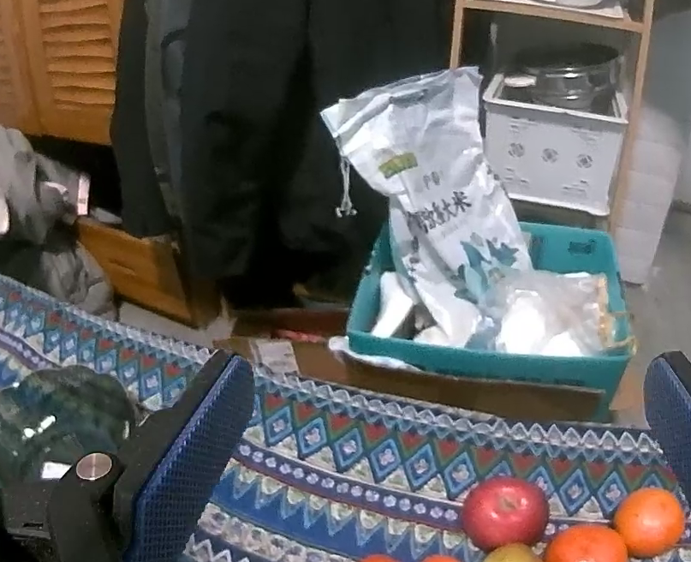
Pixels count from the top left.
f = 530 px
Query: between the point at (132, 473) and the point at (21, 59) which is further from camera
Tell me briefly.
Result: Looks like the point at (21, 59).
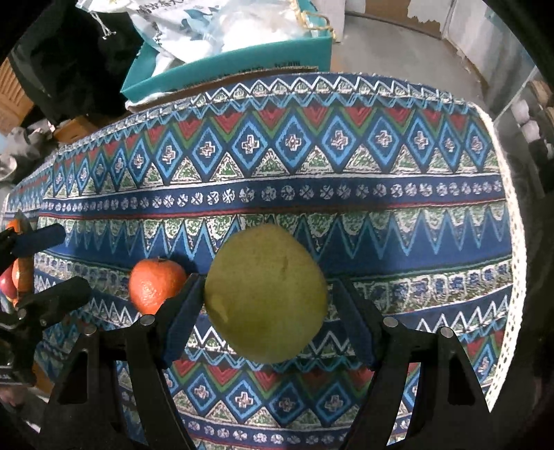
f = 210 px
Query: between the point at (373, 71) and the point at (245, 305) which is further from camera
Tell me briefly.
Result: Looks like the point at (373, 71).
